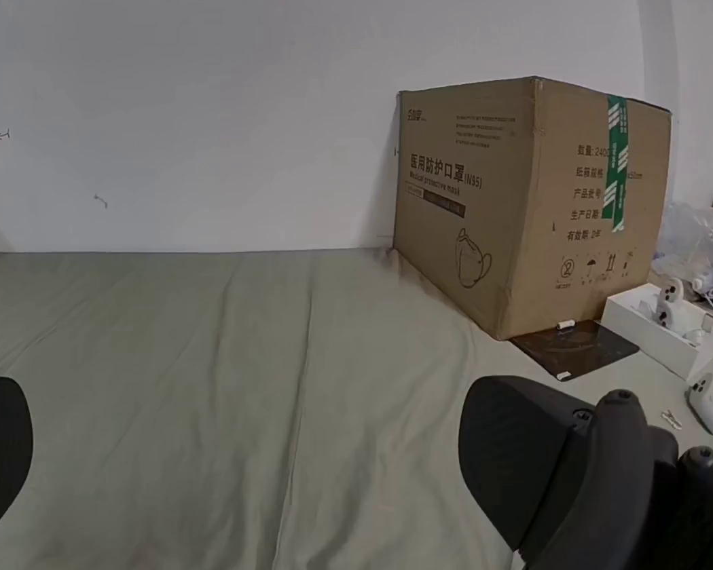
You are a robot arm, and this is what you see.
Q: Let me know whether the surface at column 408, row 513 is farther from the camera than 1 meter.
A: no
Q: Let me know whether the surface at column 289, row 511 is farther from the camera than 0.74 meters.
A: no
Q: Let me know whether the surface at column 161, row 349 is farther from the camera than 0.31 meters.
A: yes
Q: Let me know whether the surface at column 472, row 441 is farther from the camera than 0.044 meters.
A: yes
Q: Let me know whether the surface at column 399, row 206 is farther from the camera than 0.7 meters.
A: yes
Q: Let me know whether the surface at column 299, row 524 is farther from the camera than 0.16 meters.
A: yes
